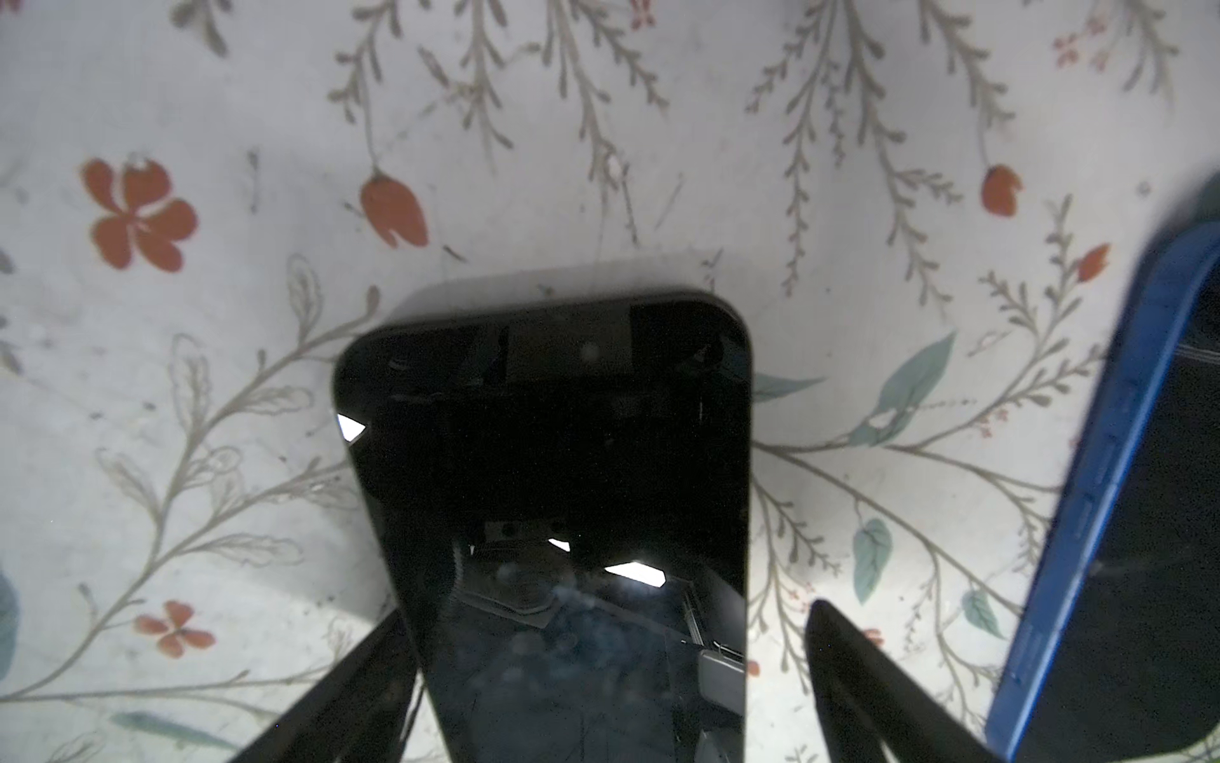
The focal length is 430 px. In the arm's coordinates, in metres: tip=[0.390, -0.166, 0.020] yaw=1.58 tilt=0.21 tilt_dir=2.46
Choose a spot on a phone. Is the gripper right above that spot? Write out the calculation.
Phone: pixel (548, 433)
Going straight down, the gripper lands at: (609, 623)
Error right in the image: about -0.011 m
Error up in the image: about 0.046 m
Image right, in the arm's axes = (cos(yaw), sin(yaw)) = (cos(1.58), sin(1.58)) = (-0.009, 1.000)
Image up, in the arm's axes = (-sin(yaw), cos(yaw)) = (-1.000, -0.009)
Move = error right * image right + error up * image up = -0.011 * (-0.009, 1.000) + 0.046 * (-1.000, -0.009) = (-0.046, -0.011) m
New position = tip + move = (0.390, -0.166) + (-0.046, -0.011) = (0.344, -0.177) m
Distance to move = sqrt((-0.046)^2 + (-0.011)^2) = 0.047 m
Lined up (within 0.02 m)? 0.047 >= 0.02, so no
